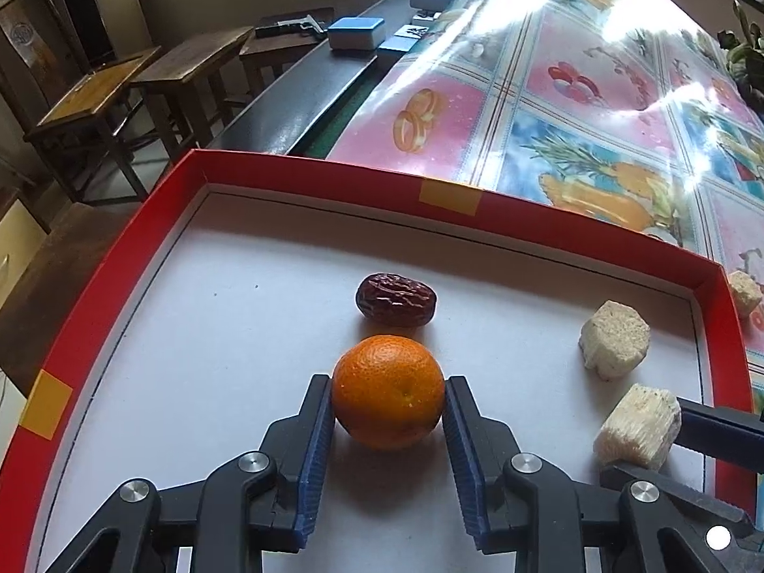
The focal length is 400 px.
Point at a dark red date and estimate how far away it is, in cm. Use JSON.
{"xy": [395, 299], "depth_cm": 13.8}
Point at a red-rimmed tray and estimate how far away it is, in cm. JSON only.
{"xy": [117, 259], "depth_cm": 14.1}
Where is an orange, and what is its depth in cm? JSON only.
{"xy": [389, 391], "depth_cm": 10.4}
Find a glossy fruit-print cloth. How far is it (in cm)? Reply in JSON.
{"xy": [575, 128], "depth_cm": 23.1}
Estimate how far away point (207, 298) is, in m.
0.157
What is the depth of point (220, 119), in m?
1.314
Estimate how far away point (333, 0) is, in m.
1.129
